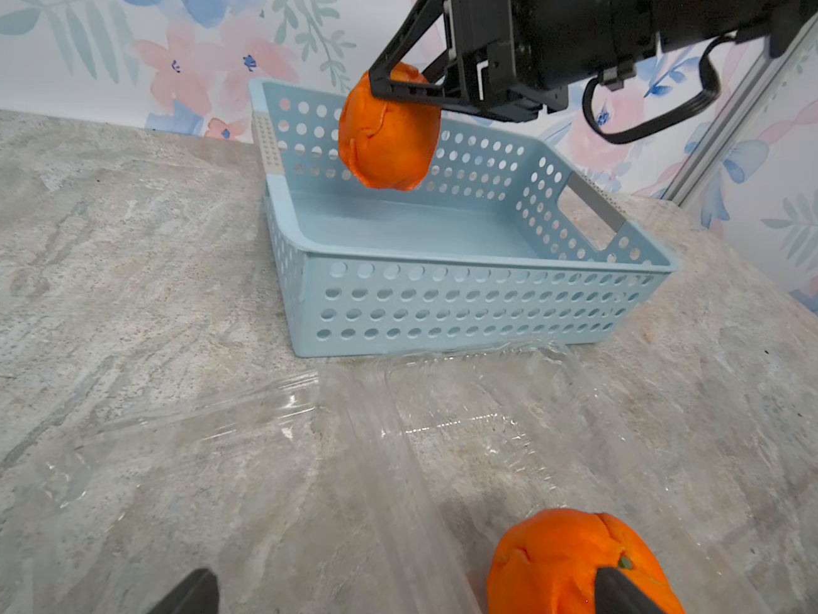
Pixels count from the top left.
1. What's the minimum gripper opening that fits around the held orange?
6.6 cm
